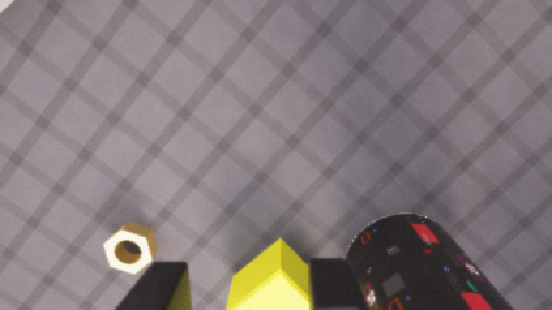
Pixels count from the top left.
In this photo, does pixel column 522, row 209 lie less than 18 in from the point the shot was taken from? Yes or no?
yes
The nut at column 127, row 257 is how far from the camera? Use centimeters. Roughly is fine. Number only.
20
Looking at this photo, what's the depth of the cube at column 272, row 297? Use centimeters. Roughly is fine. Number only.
17
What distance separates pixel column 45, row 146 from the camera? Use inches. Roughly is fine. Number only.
7
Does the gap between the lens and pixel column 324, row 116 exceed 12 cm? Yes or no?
yes
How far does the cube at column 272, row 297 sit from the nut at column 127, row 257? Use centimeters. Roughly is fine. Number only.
7
